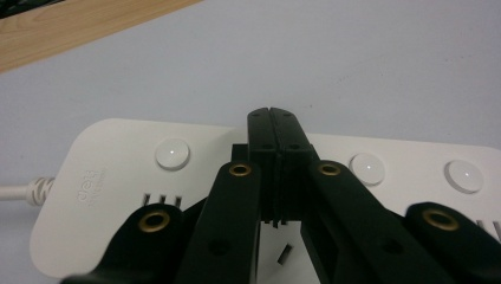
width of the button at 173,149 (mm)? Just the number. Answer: 15
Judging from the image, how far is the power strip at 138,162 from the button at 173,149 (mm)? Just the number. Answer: 15
